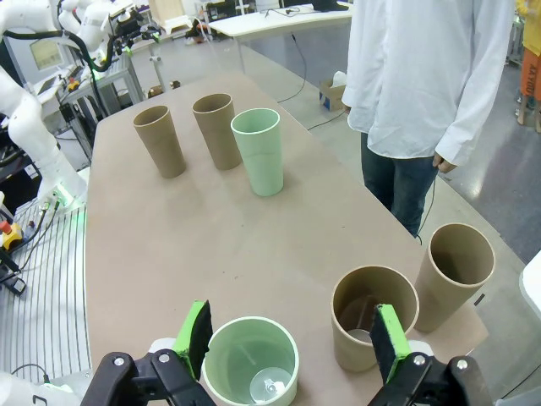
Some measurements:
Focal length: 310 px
Prompt: The spot at (256,79) vs the spot at (234,200), which is nearer the lens?
(A) the spot at (234,200)
(B) the spot at (256,79)
Response: A

Prompt: The spot at (189,276) vs the spot at (254,68), which is nearer the lens?
(A) the spot at (189,276)
(B) the spot at (254,68)
Response: A

Prompt: The spot at (445,191) vs the spot at (523,283), which is nearer the lens?
(A) the spot at (523,283)
(B) the spot at (445,191)
Response: A

